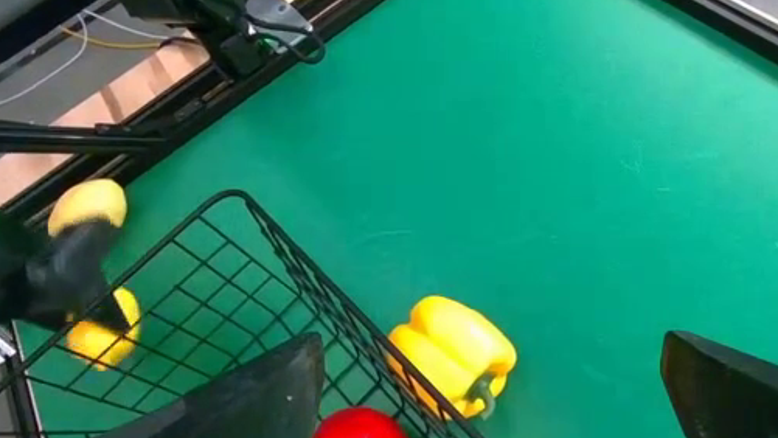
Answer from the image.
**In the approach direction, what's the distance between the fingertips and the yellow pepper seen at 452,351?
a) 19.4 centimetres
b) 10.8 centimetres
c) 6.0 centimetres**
a) 19.4 centimetres

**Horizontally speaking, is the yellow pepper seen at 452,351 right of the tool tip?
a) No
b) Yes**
a) No

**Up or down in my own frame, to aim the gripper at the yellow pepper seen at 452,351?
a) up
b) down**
b) down

